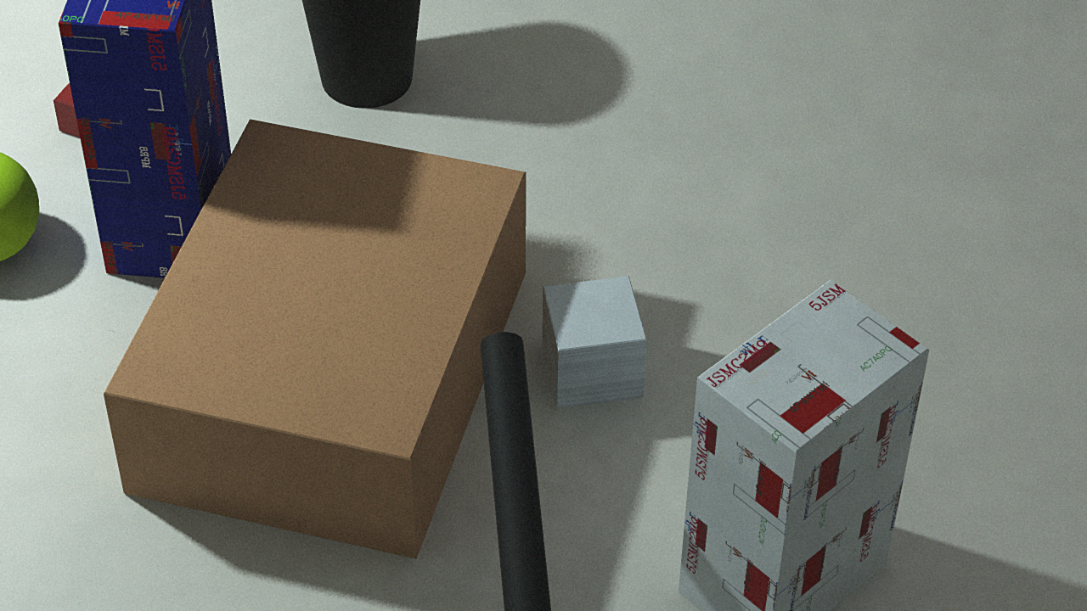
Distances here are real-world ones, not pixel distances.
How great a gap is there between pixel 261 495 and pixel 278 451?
43mm

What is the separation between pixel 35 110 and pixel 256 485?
14.65 inches

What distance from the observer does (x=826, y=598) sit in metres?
1.156

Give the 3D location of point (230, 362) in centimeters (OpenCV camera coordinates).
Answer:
(-16.3, 3.0, 117.3)

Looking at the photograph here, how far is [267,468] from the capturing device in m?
1.167

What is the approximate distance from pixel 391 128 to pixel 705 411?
42.8 cm

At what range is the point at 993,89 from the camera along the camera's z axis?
1.451 m

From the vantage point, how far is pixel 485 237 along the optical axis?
4.060 feet

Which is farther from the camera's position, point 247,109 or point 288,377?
point 247,109

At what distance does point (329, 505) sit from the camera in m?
1.177

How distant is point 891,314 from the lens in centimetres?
131.5

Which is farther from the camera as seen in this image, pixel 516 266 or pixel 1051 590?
pixel 516 266

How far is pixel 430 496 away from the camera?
1.195 m

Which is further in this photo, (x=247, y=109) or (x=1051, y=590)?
(x=247, y=109)

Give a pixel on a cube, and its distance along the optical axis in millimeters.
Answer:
[594,341], 1232 millimeters

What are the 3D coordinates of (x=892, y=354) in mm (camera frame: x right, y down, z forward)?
(165, 23, 1064)

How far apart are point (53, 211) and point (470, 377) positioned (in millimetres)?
305

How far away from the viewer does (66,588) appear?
46.33 inches
